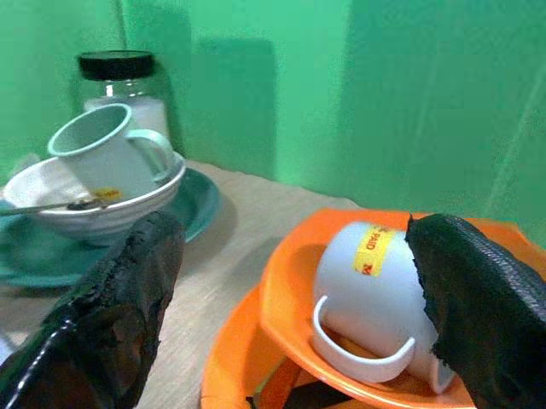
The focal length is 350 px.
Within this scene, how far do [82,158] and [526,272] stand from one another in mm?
316

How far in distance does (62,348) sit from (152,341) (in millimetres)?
23

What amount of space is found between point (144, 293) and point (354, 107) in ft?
1.05

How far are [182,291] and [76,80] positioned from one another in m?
0.36

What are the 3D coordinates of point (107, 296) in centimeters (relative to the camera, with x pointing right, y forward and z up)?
(-3.0, 6.3, -1.8)

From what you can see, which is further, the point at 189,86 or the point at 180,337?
the point at 189,86

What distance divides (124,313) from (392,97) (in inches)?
12.61

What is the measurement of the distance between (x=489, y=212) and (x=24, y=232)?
0.44 m

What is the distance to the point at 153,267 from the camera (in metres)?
0.08

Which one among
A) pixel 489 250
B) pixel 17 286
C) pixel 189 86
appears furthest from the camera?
pixel 189 86

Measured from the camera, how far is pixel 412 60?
1.002ft

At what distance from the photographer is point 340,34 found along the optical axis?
1.088ft

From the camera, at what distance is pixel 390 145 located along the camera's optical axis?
1.131 ft

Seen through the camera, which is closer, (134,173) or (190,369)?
(190,369)

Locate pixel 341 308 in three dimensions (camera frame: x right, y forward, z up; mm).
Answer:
(40, 200, -63)

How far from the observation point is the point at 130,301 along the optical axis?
0.07m

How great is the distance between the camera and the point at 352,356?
6.59 inches

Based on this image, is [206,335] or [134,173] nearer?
[206,335]

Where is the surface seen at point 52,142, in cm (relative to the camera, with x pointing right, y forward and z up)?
(-20.3, 31.6, 5.3)

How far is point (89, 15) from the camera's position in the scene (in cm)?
46.5

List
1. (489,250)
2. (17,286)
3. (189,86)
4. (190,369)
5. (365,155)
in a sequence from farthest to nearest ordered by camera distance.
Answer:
(189,86)
(365,155)
(17,286)
(190,369)
(489,250)

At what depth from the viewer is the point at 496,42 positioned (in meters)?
0.27

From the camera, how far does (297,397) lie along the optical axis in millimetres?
196
